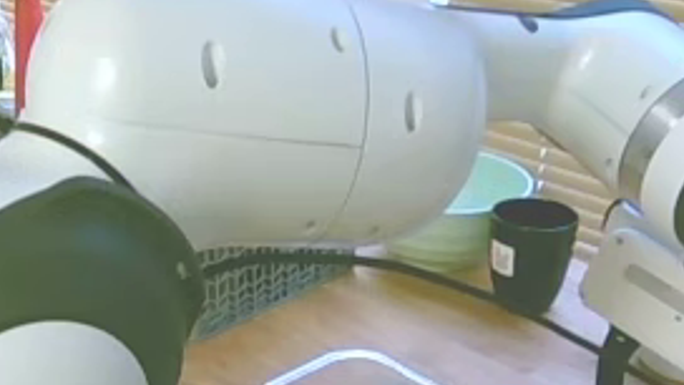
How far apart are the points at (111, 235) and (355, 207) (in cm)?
10.7
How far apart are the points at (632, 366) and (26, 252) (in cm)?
53.1
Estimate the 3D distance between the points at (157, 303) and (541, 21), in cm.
33.1
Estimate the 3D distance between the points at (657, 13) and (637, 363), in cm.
25.9
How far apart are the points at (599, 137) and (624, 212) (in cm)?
15.3
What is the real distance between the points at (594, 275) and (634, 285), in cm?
3.2
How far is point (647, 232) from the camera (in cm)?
66.1
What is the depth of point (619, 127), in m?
0.529
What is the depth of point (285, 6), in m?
0.349
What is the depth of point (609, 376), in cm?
73.2
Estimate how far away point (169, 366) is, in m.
0.320
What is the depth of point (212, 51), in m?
0.332
